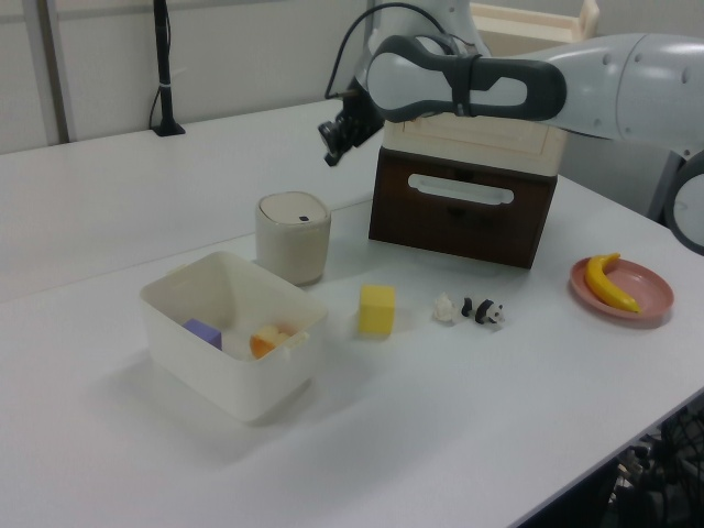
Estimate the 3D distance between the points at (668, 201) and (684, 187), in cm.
2.8
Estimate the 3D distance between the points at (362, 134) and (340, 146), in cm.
4.0
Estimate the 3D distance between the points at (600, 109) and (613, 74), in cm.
3.6
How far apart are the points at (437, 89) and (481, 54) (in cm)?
12.7
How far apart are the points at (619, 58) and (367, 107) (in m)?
0.393
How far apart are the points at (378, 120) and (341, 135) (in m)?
0.079
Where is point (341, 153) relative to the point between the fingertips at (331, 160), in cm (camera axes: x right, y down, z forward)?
1.7, -0.6, -2.8
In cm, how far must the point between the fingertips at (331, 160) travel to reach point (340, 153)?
3.4
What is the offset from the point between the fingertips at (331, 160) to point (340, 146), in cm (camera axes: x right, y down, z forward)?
1.5, -1.3, -5.0
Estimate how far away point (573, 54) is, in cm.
69.4
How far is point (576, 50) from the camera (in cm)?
69.8
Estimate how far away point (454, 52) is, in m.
0.823
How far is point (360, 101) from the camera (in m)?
0.976
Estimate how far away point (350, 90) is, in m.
0.987
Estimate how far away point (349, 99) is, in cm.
99.0
